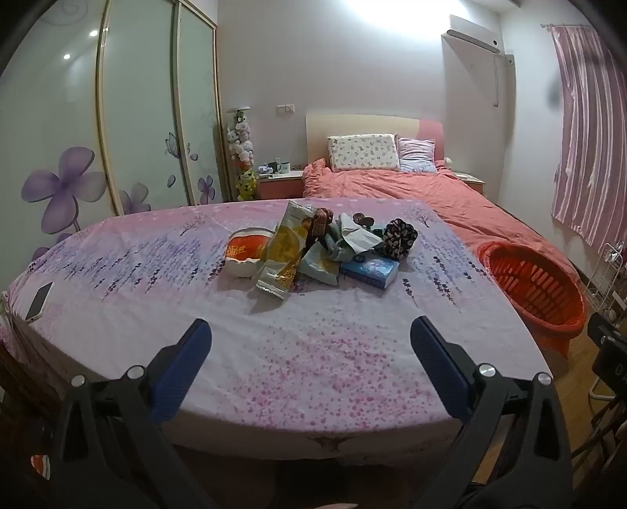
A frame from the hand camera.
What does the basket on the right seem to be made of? Red plastic
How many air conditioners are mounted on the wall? Just one
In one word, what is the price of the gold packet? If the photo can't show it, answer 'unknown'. Unknown
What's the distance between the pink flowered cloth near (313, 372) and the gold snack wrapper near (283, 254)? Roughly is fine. 17 centimeters
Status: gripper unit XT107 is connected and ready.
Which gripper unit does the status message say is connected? XT107
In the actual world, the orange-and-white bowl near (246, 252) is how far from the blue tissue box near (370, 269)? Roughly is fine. 19 centimeters
